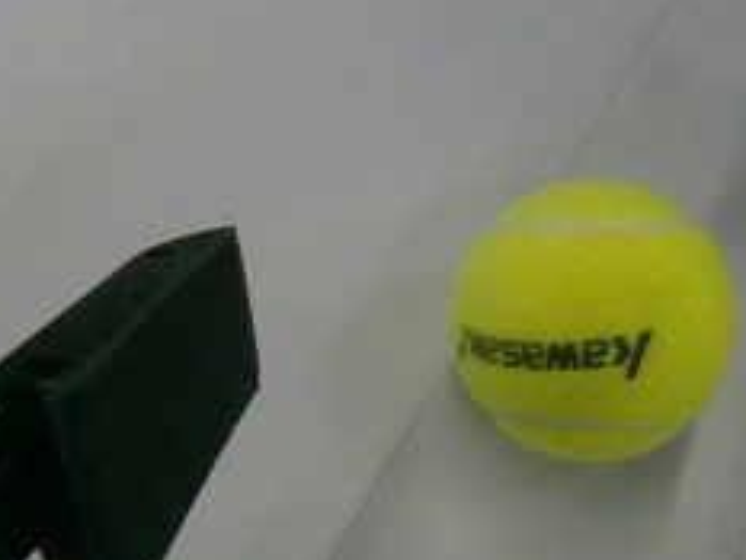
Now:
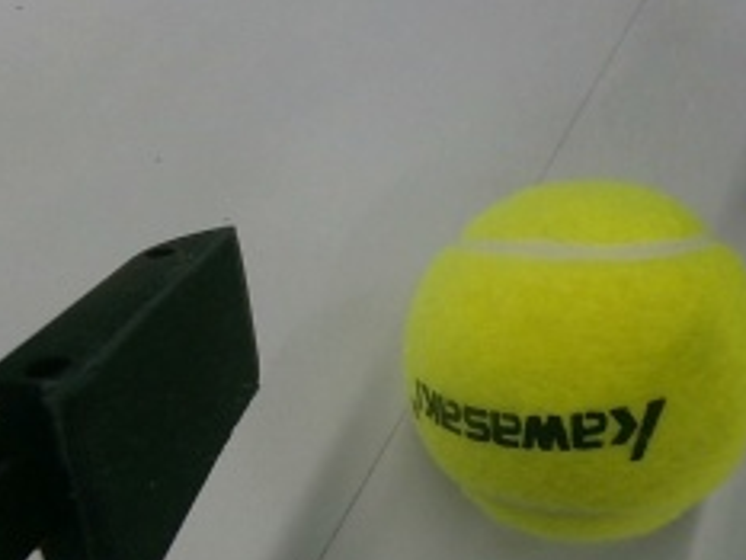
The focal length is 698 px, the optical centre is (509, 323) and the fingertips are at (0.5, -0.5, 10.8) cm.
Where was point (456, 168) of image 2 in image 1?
[483, 183]
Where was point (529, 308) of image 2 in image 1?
[551, 264]
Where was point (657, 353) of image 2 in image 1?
[646, 296]
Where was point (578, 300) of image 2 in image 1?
[588, 258]
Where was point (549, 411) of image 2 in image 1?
[565, 339]
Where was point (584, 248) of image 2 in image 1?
[592, 222]
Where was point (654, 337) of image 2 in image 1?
[644, 285]
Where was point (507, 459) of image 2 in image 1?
[533, 380]
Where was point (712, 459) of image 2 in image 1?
[688, 383]
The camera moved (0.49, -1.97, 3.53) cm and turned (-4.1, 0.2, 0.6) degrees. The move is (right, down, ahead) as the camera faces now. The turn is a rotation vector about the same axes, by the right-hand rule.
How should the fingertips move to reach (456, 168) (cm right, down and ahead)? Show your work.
Match in image 1: (483, 183)
Lens distortion: small
With the camera's turn undone = (483, 183) rotated by (4.1, -0.2, -0.6) degrees = (478, 130)
Disparity in y = 130 - 168 = -38 px
Pixels from centre = 130 - 323 = -193 px
Depth = (focal length * move down - pixels from centre * move ahead) / disparity = (698 * (-1.97) - (-193) * 3.53) / (-38) = (-1375.06 - (-681.29)) / (-38) = -693.77 / (-38) = 18.3 cm
Right of the camera = (x - centre x) * depth / focal length = (456 - 509) * 18.3 / 698 = -1.4 cm
Down from the camera = (y - centre y) * depth / focal length = (168 - 323) * 18.3 / 698 = -4.1 cm
Offset = (right, down, depth) - fingertips = (-1.4, -4.1, 18.3) - (0.5, -0.5, 10.8) = (-1.9, -3.6, 7.5) cm
Would closing now pinch that exact spot? no
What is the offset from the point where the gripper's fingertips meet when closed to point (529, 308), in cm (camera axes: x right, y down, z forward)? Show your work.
Match in image 1: (551, 264)
Lens distortion: small
With the camera's turn undone = (551, 264) rotated by (4.1, -0.2, -0.6) degrees = (548, 213)
Disparity in y = 213 - 308 = -95 px
Pixels from centre = 213 - 323 = -110 px
Depth = (focal length * move down - pixels from centre * move ahead) / disparity = (698 * (-1.97) - (-110) * 3.53) / (-95) = (-1375.06 - (-388.3)) / (-95) = -986.76 / (-95) = 10.4 cm
Right of the camera = (x - centre x) * depth / focal length = (529 - 509) * 10.4 / 698 = 0.3 cm
Down from the camera = (y - centre y) * depth / focal length = (308 - 323) * 10.4 / 698 = -0.2 cm
Offset = (right, down, depth) - fingertips = (0.3, -0.2, 10.4) - (0.5, -0.5, 10.8) = (-0.2, 0.3, -0.4) cm
Would closing now pinch that exact spot? yes
